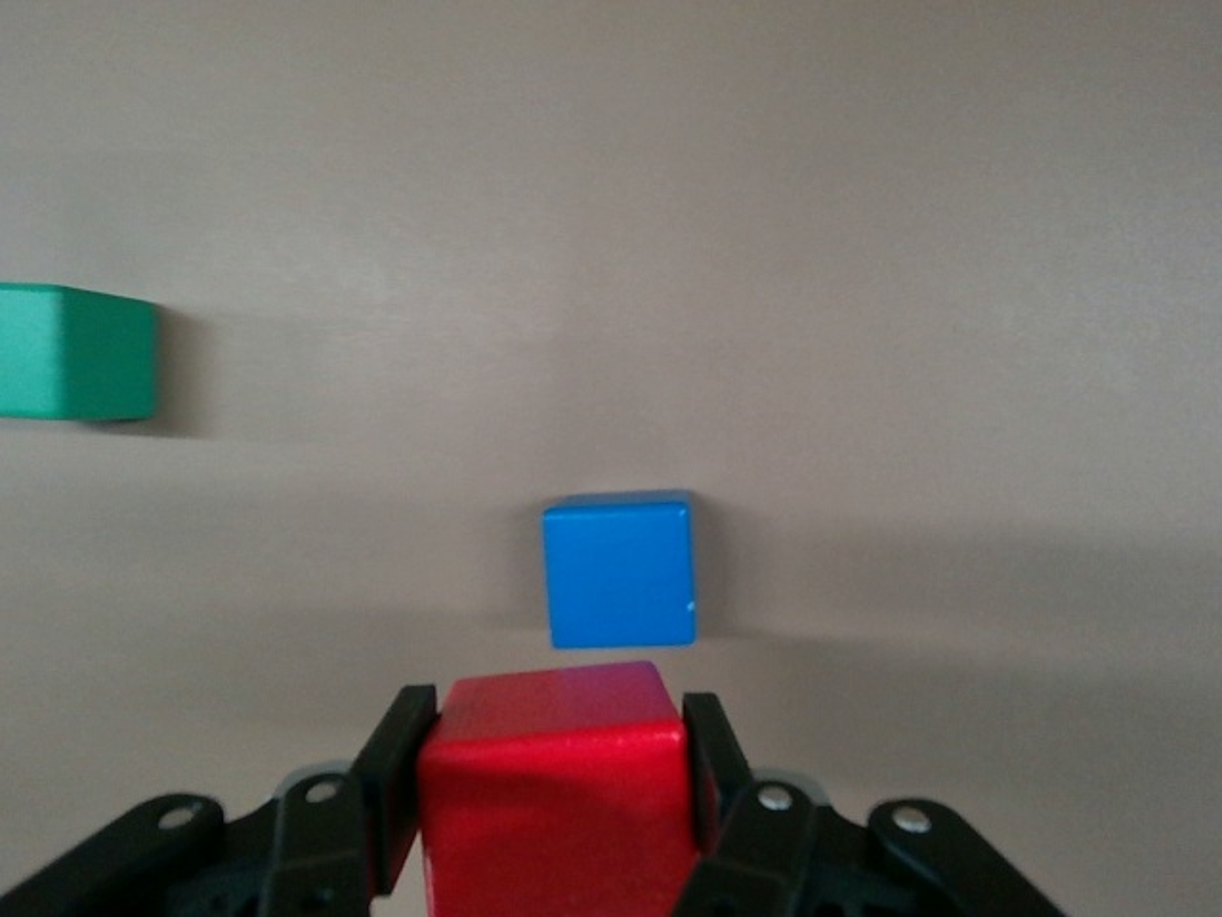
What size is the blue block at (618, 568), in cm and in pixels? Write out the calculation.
Real size: about 5.2 cm
Edges: (615, 494), (623, 645)
Size in the image = sqrt((623 - 615)^2 + (645 - 494)^2) = 151 px
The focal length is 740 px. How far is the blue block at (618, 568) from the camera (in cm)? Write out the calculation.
Distance from the camera = focal length * real size / size in the image = 740 * 5.2 / 151 = 25.5 cm
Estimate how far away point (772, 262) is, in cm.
28.6
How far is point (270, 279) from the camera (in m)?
0.311
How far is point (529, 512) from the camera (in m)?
0.305
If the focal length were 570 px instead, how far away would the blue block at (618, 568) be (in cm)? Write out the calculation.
Distance from the camera = focal length * real size / size in the image = 570 * 5.2 / 151 = 19.6 cm
